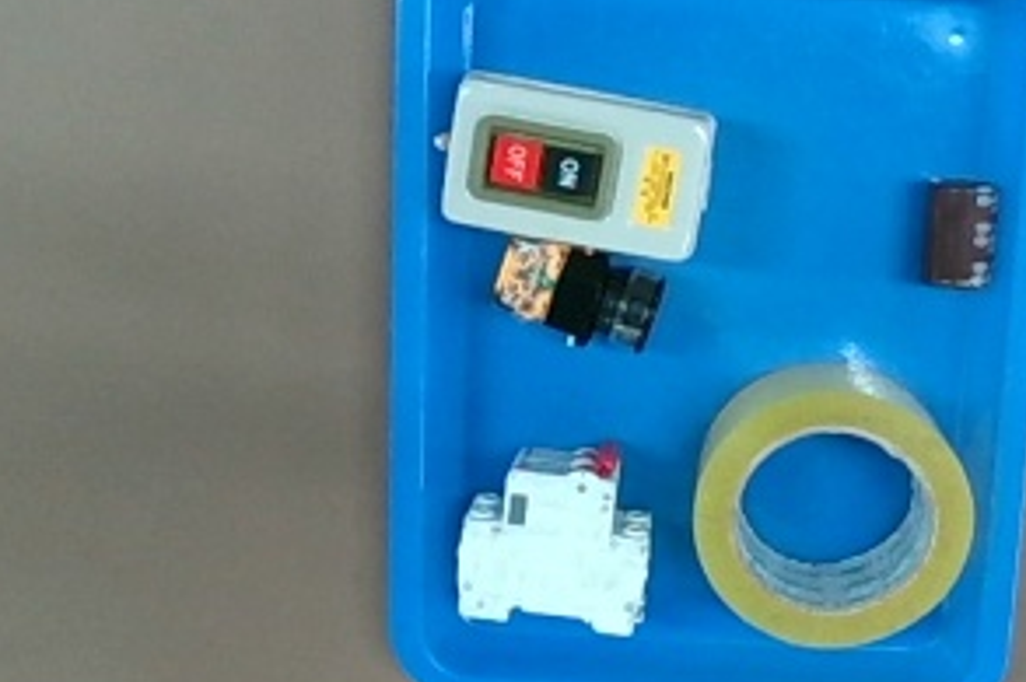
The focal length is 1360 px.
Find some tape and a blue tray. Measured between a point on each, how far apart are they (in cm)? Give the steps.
Tape: pixel (810, 603), depth ≈ 56.4 cm
Blue tray: pixel (866, 68), depth ≈ 56.3 cm
Gap in the image plane ≈ 22.3 cm
Depth gap = 56.4 − 56.3 = 0.1 cm
Total distance = √(gap in the image plane² + depth gap²) = √(22.3² + 0.1²) = 22.3 cm
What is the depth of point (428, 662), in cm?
57.8
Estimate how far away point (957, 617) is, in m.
0.59
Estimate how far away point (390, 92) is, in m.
0.57
